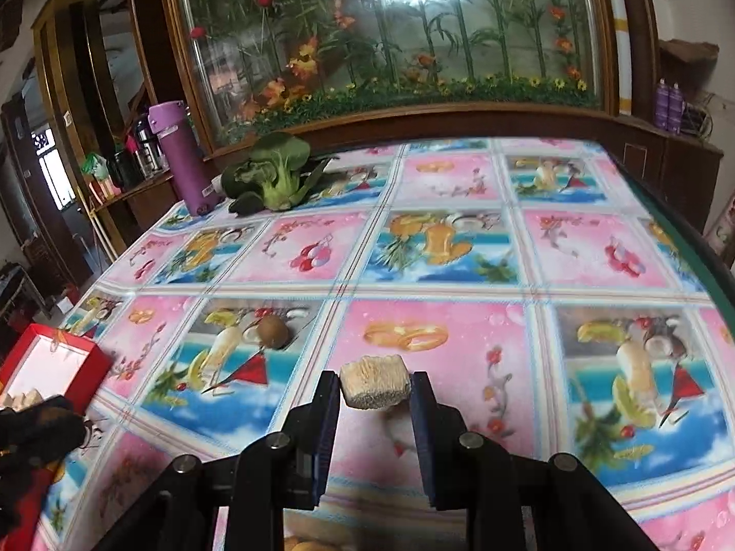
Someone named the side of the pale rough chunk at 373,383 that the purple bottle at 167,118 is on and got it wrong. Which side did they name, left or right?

Right.

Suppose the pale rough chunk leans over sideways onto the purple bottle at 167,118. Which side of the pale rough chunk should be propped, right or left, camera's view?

Left.

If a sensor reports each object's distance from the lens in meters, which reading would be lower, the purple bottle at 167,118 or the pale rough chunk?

The pale rough chunk.

